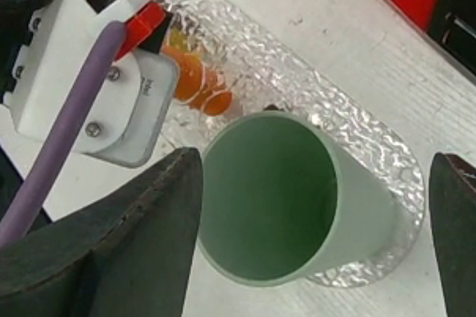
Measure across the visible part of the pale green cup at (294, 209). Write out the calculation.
Real size ~ 8.5 cm
Edges: (265, 112), (314, 274)
Size in pixels = sqrt((314 - 265)**2 + (274 - 112)**2) = 169 px
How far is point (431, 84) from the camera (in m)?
0.43
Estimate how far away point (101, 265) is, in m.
0.08
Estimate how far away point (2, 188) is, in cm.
56.6
